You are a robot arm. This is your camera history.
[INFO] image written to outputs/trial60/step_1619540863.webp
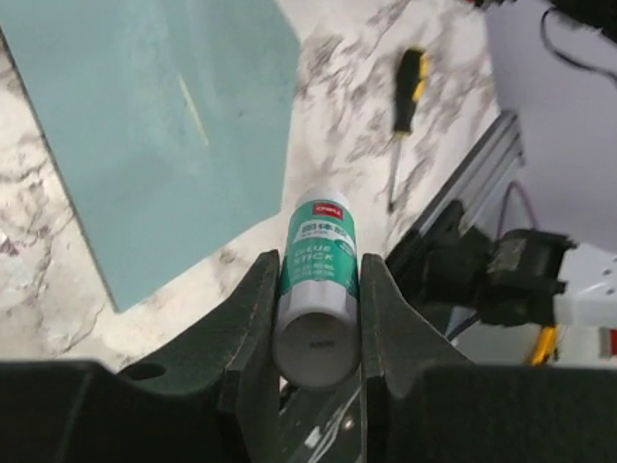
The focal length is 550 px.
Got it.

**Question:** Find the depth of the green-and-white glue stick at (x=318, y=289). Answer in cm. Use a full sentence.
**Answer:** The z-distance from the camera to the green-and-white glue stick at (x=318, y=289) is 11.2cm.

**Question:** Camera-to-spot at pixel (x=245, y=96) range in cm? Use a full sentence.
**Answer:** The camera is separated from the spot at pixel (x=245, y=96) by 35.2cm.

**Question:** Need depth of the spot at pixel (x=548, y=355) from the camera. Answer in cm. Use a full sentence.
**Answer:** The camera depth at the spot at pixel (x=548, y=355) is 93.5cm.

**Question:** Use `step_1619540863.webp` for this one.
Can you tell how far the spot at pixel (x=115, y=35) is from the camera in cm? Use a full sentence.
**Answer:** The spot at pixel (x=115, y=35) lies at roughly 29.0cm from the camera.

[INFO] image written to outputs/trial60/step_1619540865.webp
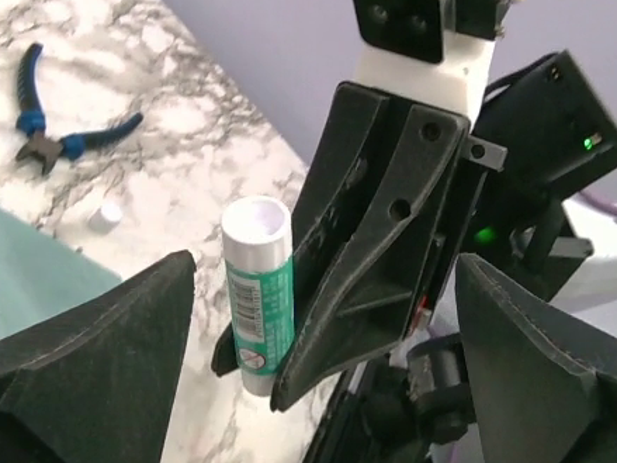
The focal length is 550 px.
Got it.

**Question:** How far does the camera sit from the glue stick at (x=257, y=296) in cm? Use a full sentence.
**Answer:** The camera depth at the glue stick at (x=257, y=296) is 15.9cm.

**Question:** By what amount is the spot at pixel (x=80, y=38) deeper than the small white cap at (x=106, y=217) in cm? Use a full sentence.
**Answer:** The extra depth of the spot at pixel (x=80, y=38) over the small white cap at (x=106, y=217) is 11.5cm.

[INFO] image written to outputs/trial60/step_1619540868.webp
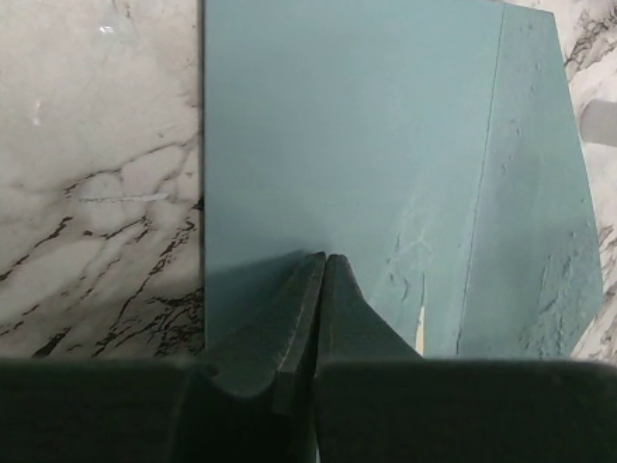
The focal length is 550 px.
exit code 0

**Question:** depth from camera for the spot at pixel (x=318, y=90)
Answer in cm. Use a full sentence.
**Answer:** In camera coordinates, the spot at pixel (x=318, y=90) has a depth of 13.8cm.

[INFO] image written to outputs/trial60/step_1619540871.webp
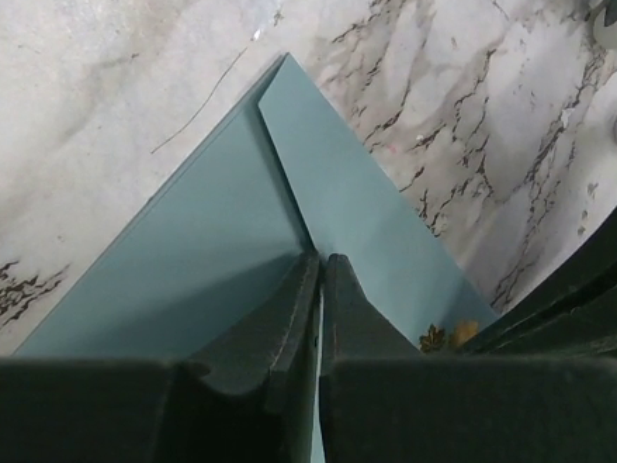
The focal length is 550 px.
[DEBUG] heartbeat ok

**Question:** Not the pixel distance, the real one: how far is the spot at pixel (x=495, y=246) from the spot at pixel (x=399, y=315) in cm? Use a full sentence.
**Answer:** A string stretched from the spot at pixel (x=495, y=246) to the spot at pixel (x=399, y=315) would measure 5.1cm.

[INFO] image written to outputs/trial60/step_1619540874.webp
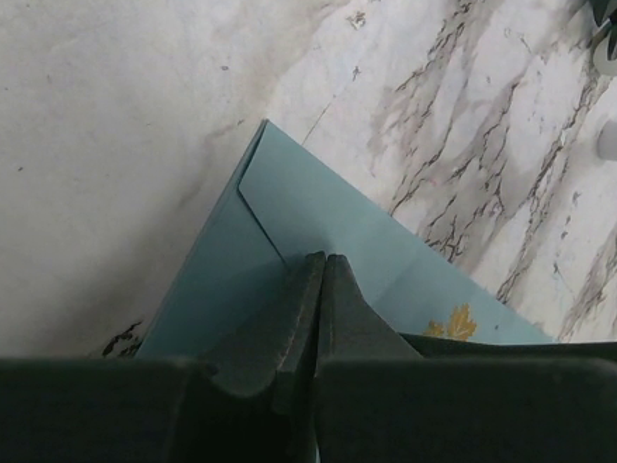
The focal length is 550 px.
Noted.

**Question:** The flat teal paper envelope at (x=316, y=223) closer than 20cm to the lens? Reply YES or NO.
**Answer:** YES

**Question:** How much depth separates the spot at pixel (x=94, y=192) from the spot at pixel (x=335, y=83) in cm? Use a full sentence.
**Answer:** Relative to the spot at pixel (x=94, y=192), the spot at pixel (x=335, y=83) is further back by 3.2cm.

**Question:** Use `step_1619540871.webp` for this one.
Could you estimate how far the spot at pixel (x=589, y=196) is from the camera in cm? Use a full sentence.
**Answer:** The estimated depth of the spot at pixel (x=589, y=196) from the camera is 23.0cm.

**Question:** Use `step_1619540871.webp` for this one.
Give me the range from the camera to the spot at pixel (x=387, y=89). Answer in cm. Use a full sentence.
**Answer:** The spot at pixel (x=387, y=89) has a depth from the camera of 16.3cm.

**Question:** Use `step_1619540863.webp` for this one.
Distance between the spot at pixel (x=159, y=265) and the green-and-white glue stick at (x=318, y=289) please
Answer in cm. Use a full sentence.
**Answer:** From the spot at pixel (x=159, y=265) to the green-and-white glue stick at (x=318, y=289) it is 23.5cm.

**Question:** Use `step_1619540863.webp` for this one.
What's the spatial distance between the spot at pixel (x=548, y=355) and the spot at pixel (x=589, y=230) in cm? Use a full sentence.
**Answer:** A straight line from the spot at pixel (x=548, y=355) to the spot at pixel (x=589, y=230) would be 25.8cm long.

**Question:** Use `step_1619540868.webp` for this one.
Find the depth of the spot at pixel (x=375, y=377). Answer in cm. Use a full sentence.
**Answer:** Looking through the camera, the spot at pixel (x=375, y=377) is about 3.3cm away.

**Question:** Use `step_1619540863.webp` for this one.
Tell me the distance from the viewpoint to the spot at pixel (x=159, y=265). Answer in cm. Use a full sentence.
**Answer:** The estimated depth of the spot at pixel (x=159, y=265) from the camera is 33.0cm.

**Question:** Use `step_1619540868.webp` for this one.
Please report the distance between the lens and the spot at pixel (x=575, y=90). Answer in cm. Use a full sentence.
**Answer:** The distance from the camera to the spot at pixel (x=575, y=90) is 22.8cm.

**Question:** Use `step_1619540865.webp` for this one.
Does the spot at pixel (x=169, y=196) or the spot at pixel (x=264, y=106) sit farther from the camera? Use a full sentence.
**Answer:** From the camera's viewpoint, the farther of the spot at pixel (x=169, y=196) and the spot at pixel (x=264, y=106) is the spot at pixel (x=264, y=106).

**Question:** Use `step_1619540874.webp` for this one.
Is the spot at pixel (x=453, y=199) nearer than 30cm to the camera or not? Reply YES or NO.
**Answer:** YES

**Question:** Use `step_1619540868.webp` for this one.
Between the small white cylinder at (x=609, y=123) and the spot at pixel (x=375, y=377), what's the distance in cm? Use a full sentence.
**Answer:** The vector from the small white cylinder at (x=609, y=123) to the spot at pixel (x=375, y=377) has a length of 24.4cm.

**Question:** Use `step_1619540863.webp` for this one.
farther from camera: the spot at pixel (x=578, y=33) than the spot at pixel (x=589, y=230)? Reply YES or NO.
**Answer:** NO

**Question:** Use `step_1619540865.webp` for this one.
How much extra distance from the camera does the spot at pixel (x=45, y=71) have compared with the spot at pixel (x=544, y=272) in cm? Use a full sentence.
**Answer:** The depth gap between the spot at pixel (x=544, y=272) and the farther spot at pixel (x=45, y=71) is 20.8cm.

